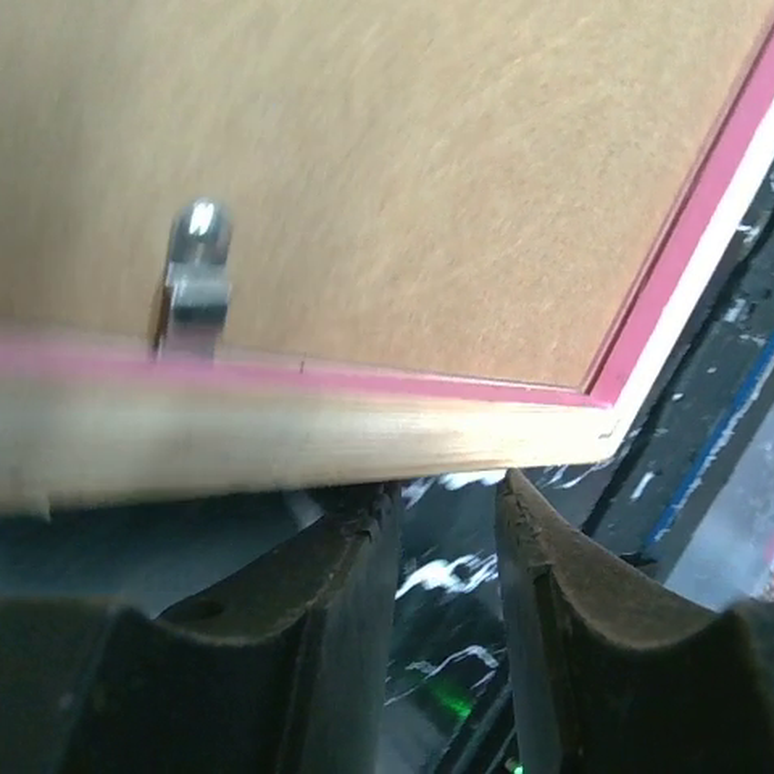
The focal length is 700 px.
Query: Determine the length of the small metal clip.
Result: The actual length of the small metal clip is close to 0.8 in.
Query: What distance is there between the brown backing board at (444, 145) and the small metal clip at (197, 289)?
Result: The 3D distance between the brown backing board at (444, 145) and the small metal clip at (197, 289) comes to 1.7 in.
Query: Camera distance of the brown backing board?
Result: Along the camera's viewing axis, the brown backing board is 4.1 in out.
